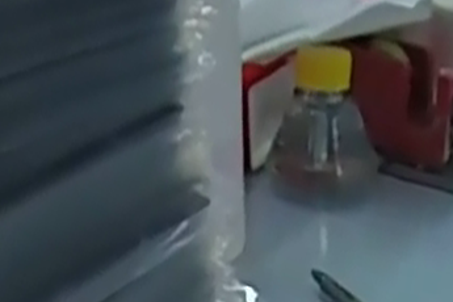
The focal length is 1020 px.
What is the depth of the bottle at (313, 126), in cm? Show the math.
Endpoints: (345, 48), (307, 206)
Actual span: about 12.6 cm
Span in the image = sqrt((345 - 307)^2 + (206 - 48)^2) = 163 px
Depth = focal length * actual span / span in the image = 1020 * 12.6 / 163 = 78.8 cm
